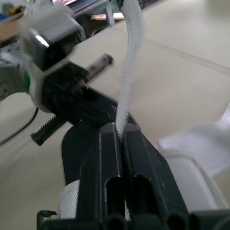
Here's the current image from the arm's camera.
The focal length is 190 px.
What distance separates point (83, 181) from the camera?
Around 64 mm.

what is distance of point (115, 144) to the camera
Around 73 mm.

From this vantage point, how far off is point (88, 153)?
Around 71 mm.

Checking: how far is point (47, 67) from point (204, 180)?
Around 140 mm.

